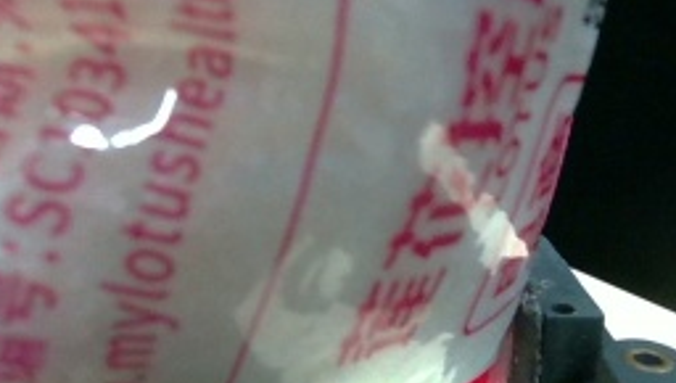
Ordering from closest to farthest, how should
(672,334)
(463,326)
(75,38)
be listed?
(75,38)
(463,326)
(672,334)

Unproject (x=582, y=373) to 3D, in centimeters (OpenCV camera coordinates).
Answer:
(3.3, 2.5, 7.4)

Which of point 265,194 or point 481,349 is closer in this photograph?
point 265,194

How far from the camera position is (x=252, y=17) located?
0.142 ft

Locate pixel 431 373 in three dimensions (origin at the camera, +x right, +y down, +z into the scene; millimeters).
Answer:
(11, 22, 67)

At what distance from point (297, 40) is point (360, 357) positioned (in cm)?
3.4

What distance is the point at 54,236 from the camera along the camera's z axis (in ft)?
0.152

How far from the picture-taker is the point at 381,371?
0.207ft

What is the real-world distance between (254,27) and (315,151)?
1.1 cm

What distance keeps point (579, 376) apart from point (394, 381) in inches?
1.10

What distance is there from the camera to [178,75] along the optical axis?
4.4 centimetres

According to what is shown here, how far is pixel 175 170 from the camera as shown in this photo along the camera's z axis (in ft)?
0.151

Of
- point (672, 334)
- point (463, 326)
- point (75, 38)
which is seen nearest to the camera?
point (75, 38)

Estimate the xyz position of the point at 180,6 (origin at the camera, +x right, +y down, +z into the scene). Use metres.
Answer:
(-0.011, -0.013, 0.043)

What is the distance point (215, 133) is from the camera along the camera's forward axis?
0.150 feet

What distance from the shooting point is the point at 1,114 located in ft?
0.145

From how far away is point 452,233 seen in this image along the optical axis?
2.22 inches

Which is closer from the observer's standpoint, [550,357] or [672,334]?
[550,357]

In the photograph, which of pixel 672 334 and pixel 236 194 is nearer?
pixel 236 194

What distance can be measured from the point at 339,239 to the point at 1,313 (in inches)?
1.09

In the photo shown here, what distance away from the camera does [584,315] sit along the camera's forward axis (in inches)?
2.82

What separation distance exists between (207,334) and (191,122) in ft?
0.065
